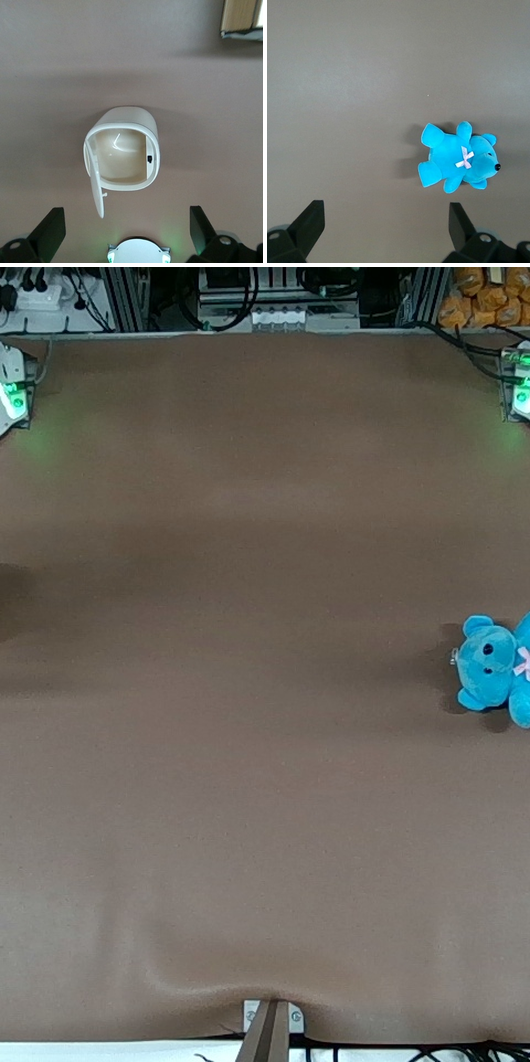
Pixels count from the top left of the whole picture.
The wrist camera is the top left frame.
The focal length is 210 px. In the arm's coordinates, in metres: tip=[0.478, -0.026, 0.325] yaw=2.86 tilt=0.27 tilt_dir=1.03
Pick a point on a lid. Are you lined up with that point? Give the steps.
Lid: pixel (95, 180)
Where the gripper would land: (148, 99)
Gap right in the picture: about -0.080 m
Gap up in the picture: about -0.095 m
Picture right, in the arm's axes = (cos(yaw), sin(yaw)) = (cos(2.86), sin(2.86)) = (-0.961, 0.278)
Picture up, in the arm's axes = (-sin(yaw), cos(yaw)) = (-0.278, -0.961)
Move = gap right * picture right + gap up * picture up = -0.080 * (-0.961, 0.278) + (-0.095) * (-0.278, -0.961) = (0.103, 0.069) m
New position = tip + move = (0.478, -0.026) + (0.103, 0.069) = (0.581, 0.043) m
Length of the move = sqrt(0.103^2 + 0.069^2) = 0.124 m
Lined up (within 0.02 m)? 0.124 >= 0.02, so no
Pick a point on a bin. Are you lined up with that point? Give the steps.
Bin: pixel (124, 148)
Where the gripper would land: (148, 99)
Gap right in the picture: about -0.059 m
Gap up in the picture: about -0.114 m
Picture right, in the arm's axes = (cos(yaw), sin(yaw)) = (cos(2.86), sin(2.86)) = (-0.961, 0.278)
Picture up, in the arm's axes = (-sin(yaw), cos(yaw)) = (-0.278, -0.961)
Move = gap right * picture right + gap up * picture up = -0.059 * (-0.961, 0.278) + (-0.114) * (-0.278, -0.961) = (0.088, 0.093) m
New position = tip + move = (0.478, -0.026) + (0.088, 0.093) = (0.566, 0.067) m
Length of the move = sqrt(0.088^2 + 0.093^2) = 0.128 m
Lined up (within 0.02 m)? 0.128 >= 0.02, so no
